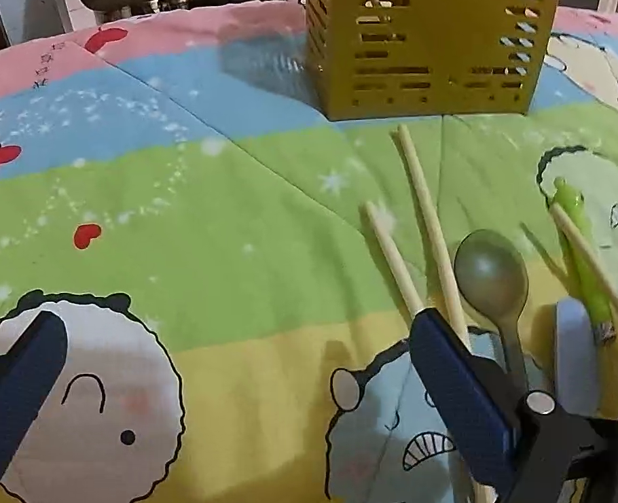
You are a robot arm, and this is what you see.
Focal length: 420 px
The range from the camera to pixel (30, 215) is 18.3 centimetres.
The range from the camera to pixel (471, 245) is 17.3 centimetres.
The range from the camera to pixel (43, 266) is 16.6 centimetres.
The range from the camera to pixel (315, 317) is 16.2 centimetres.
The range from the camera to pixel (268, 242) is 18.2 centimetres.
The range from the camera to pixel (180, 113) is 23.3 centimetres.
